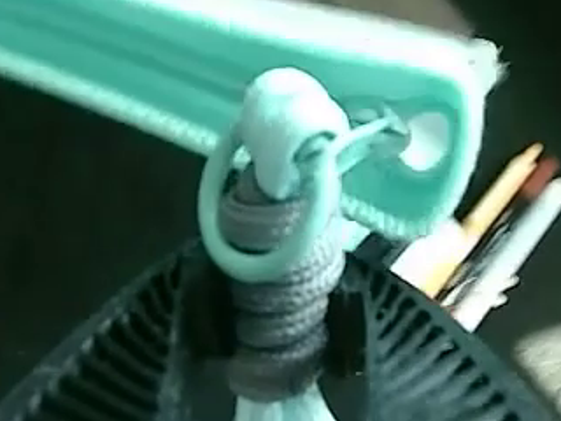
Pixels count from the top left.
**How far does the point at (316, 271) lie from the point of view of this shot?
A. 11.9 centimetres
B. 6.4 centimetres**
A

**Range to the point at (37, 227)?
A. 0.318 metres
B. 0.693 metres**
A

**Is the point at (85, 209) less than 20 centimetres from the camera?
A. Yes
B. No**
B

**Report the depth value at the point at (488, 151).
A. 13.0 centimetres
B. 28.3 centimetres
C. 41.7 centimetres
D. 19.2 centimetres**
C

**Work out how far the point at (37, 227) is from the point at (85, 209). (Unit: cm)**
2.0 centimetres

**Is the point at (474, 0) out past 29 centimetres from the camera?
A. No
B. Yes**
B

